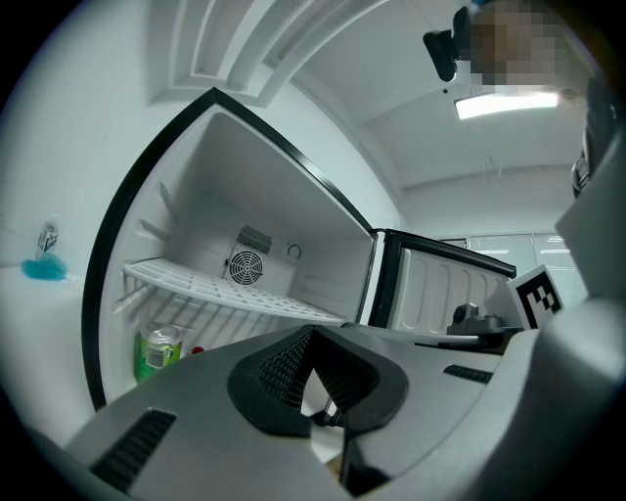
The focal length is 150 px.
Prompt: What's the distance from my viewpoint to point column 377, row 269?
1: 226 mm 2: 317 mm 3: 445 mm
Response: 2: 317 mm

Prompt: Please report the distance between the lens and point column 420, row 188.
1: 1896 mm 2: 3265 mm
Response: 1: 1896 mm

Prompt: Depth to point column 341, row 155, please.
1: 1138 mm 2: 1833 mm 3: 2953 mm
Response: 1: 1138 mm

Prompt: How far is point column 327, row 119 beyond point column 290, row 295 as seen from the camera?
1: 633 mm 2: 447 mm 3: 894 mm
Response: 1: 633 mm

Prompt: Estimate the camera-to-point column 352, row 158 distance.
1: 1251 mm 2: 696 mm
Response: 1: 1251 mm

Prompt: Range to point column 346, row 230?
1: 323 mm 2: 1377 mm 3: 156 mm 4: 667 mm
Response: 1: 323 mm

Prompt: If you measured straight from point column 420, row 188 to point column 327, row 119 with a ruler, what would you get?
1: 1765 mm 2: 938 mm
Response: 1: 1765 mm

